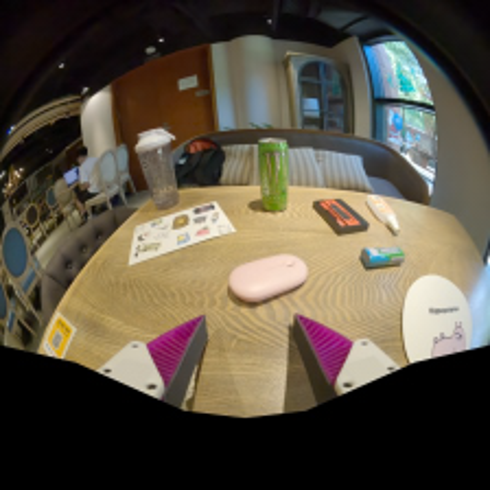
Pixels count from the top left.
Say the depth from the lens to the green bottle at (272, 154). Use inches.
Along the camera's viewing axis, the green bottle at (272, 154) is 12.8 in out.
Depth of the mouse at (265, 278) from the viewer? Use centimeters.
The mouse at (265, 278) sits 23.5 cm from the camera.
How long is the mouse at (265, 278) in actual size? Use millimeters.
The overall length of the mouse at (265, 278) works out to 98 mm.
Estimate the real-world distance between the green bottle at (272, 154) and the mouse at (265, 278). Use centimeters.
The vector from the green bottle at (272, 154) to the mouse at (265, 278) has a length of 23.0 cm.
